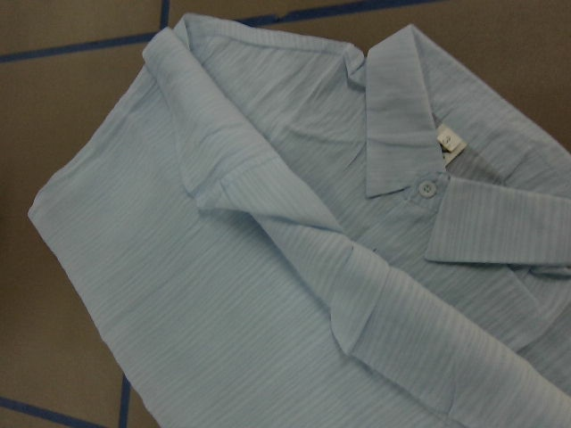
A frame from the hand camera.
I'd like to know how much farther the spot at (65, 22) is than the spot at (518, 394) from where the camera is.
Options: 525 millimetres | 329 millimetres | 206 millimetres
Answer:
206 millimetres
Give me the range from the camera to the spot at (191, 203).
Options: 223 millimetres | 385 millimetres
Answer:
385 millimetres
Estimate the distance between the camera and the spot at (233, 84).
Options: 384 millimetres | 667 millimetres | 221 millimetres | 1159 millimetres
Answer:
384 millimetres
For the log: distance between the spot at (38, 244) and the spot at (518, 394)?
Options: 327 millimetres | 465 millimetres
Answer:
465 millimetres
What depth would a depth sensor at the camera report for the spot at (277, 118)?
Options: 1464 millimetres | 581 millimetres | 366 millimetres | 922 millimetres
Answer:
366 millimetres
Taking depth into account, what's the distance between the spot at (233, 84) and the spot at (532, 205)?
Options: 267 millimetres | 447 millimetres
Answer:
267 millimetres
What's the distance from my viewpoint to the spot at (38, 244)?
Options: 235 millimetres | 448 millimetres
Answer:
448 millimetres
